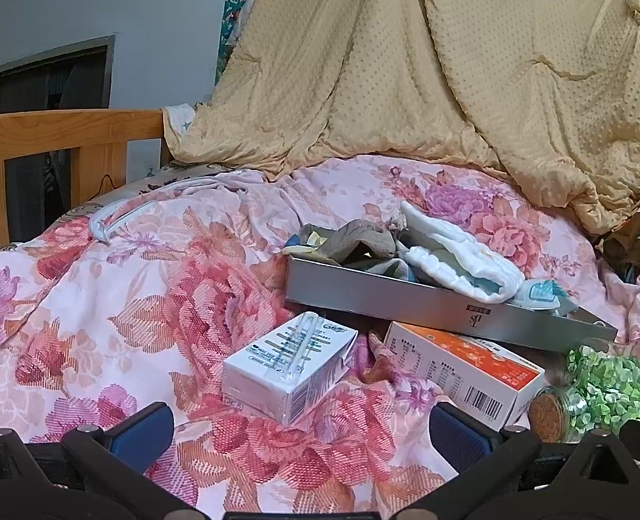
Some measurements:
**Question:** From the camera, how far is the spot at pixel x=279, y=32?
**Answer:** 1032 mm.

**Question:** How far does the spot at pixel x=401, y=32 lie from the point of view of this shot?
**Answer:** 909 mm.

**Question:** ok so the spot at pixel x=508, y=100 and the spot at pixel x=504, y=270, which one is further away from the camera in this shot
**Answer:** The spot at pixel x=508, y=100.

**Question:** Quick sanity check: the spot at pixel x=494, y=83 more than 2000 mm out from the camera? Yes or no?
**Answer:** No.

**Question:** In this image, is the spot at pixel x=70, y=275 over 100 mm away from the camera? Yes or no?
**Answer:** Yes.

